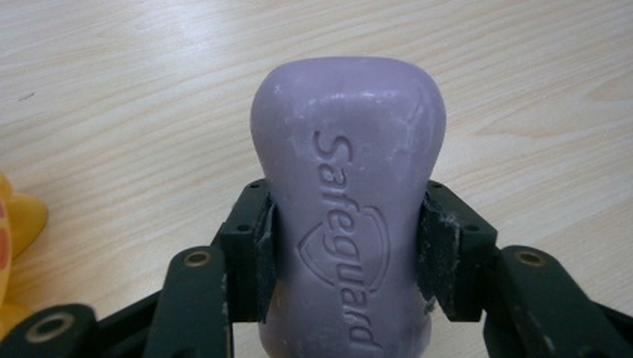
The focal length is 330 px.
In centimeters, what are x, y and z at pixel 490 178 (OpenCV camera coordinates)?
(10.4, -0.1, 19.3)

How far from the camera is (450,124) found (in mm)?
209

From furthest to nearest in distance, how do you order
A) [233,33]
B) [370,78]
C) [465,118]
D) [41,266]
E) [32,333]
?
[233,33], [465,118], [41,266], [370,78], [32,333]

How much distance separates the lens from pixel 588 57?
0.241 metres

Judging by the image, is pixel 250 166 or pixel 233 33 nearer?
pixel 250 166

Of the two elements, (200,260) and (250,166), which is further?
(250,166)

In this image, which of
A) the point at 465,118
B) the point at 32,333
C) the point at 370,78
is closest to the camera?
the point at 32,333

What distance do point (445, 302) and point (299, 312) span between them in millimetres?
37

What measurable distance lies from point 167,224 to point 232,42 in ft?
0.452

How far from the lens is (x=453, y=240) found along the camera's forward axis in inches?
2.85

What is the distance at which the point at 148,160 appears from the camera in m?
0.190

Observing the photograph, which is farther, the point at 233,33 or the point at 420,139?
the point at 233,33

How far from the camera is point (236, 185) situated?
185 millimetres

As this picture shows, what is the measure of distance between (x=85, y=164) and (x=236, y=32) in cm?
13.5

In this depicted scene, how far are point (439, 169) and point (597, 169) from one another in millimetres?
101

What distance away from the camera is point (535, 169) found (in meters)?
0.197

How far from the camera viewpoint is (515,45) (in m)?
0.243

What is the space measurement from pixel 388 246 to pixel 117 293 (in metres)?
0.145

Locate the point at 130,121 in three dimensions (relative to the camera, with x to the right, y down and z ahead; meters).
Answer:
(-0.116, -0.036, 0.201)

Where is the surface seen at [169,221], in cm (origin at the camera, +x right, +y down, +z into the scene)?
(-8.0, 2.3, 17.4)

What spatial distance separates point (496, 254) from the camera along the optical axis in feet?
0.227

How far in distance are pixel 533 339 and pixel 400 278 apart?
0.118ft

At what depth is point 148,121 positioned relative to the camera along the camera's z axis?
20.1 cm
